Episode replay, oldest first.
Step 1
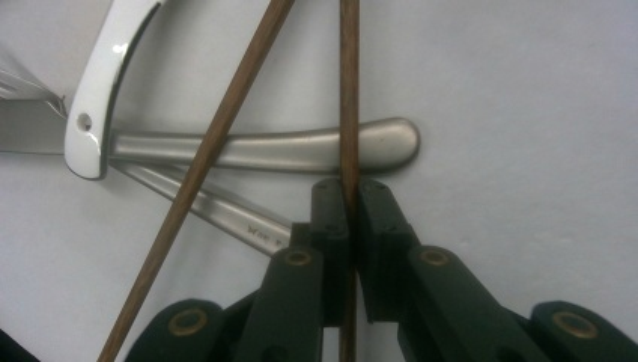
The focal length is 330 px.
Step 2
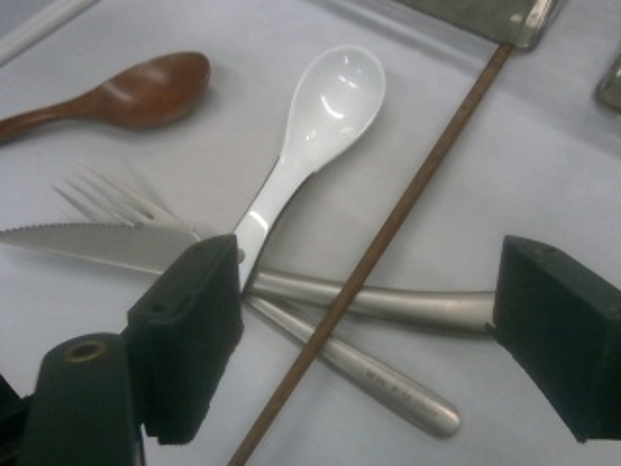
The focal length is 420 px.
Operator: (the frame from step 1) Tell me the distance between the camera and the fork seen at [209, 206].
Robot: Roughly 4.7 inches.
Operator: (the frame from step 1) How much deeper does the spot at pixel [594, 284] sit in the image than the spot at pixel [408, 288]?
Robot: The gap is 1.4 inches.
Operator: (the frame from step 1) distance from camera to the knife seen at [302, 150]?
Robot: Roughly 4.4 inches.
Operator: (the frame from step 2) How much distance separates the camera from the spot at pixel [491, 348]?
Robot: The camera is 6.4 inches from the spot at pixel [491, 348].
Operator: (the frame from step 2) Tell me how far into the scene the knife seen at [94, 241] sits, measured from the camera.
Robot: 7.4 inches.
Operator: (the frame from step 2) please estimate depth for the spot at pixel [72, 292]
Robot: 7.7 inches.
